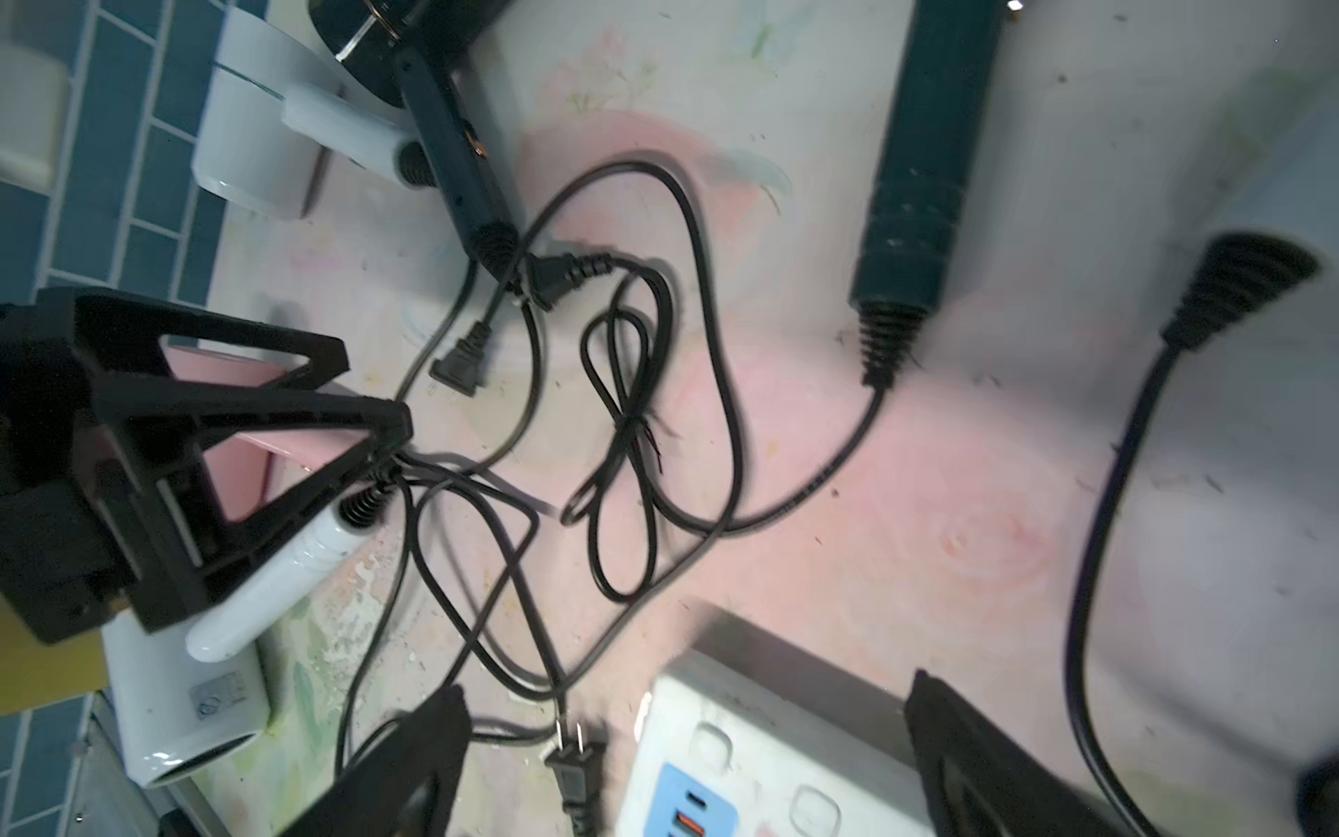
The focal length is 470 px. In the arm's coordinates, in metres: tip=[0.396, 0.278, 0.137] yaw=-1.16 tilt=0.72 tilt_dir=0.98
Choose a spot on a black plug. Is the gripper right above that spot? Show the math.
Black plug: at (574, 762)
Spot straight below the gripper: (797, 592)
Gap right in the image ≈ -0.108 m
Gap up in the image ≈ -0.083 m
Image right, in the arm's axes = (cos(yaw), sin(yaw)) = (cos(-1.16), sin(-1.16)) = (0.399, -0.917)
Image up, in the arm's axes = (-sin(yaw), cos(yaw)) = (0.917, 0.399)
Move = gap right × image right + gap up × image up = -0.108 × (0.399, -0.917) + (-0.083) × (0.917, 0.399) = (-0.119, 0.066) m
Goal = tip + move = (0.396, 0.278) + (-0.119, 0.066) = (0.277, 0.344) m
Distance to move = √((-0.119)² + 0.066²) = 0.136 m
Lined up (within 0.02 m)? 0.136 ≥ 0.02, so no
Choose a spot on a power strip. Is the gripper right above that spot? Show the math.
Power strip: at (741, 768)
Spot straight below the gripper: (797, 592)
Gap right in the image ≈ -0.017 m
Gap up in the image ≈ -0.057 m
Image right, in the arm's axes = (cos(yaw), sin(yaw)) = (cos(-1.16), sin(-1.16)) = (0.399, -0.917)
Image up, in the arm's axes = (-sin(yaw), cos(yaw)) = (0.917, 0.399)
Move = gap right × image right + gap up × image up = -0.017 × (0.399, -0.917) + (-0.057) × (0.917, 0.399) = (-0.059, -0.007) m
Goal = tip + move = (0.396, 0.278) + (-0.059, -0.007) = (0.337, 0.271) m
Distance to move = √((-0.059)² + (-0.007)²) = 0.059 m
Lined up (within 0.02 m)? 0.059 ≥ 0.02, so no
